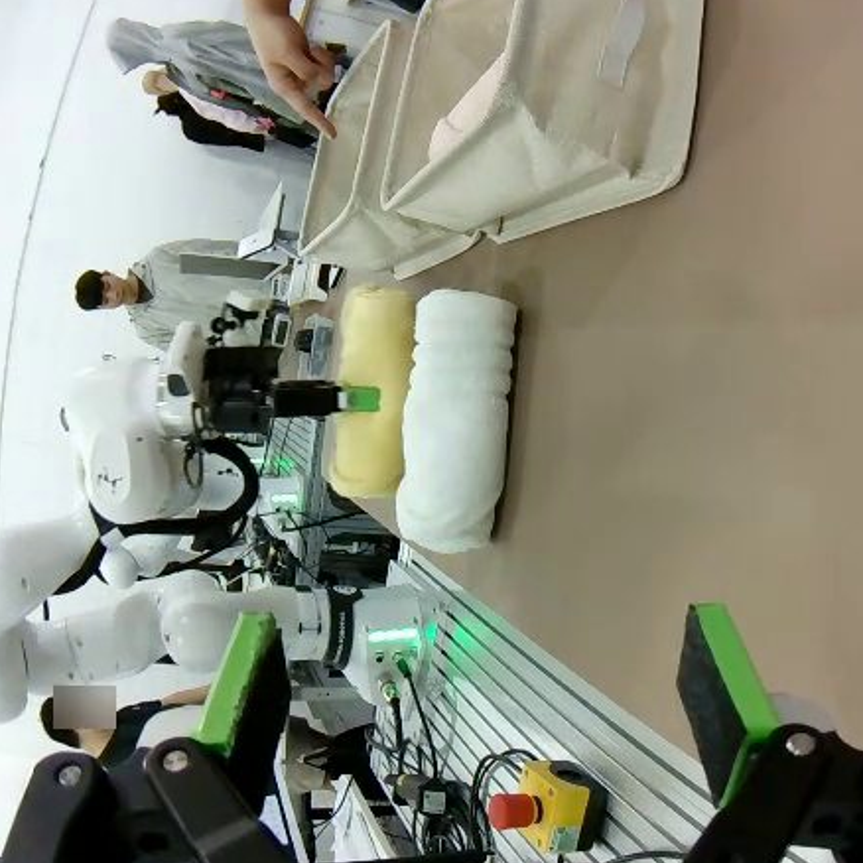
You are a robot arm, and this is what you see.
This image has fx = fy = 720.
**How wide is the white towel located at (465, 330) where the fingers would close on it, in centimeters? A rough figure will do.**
Around 8 centimeters

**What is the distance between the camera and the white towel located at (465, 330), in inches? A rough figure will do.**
Around 22 inches

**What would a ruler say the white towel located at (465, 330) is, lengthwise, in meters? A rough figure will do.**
Around 0.21 meters

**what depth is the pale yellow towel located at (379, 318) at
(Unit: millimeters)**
Around 702 millimeters

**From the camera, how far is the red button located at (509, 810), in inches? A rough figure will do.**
Around 24 inches

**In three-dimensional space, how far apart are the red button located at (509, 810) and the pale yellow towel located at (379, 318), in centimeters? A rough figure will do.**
Around 50 centimeters

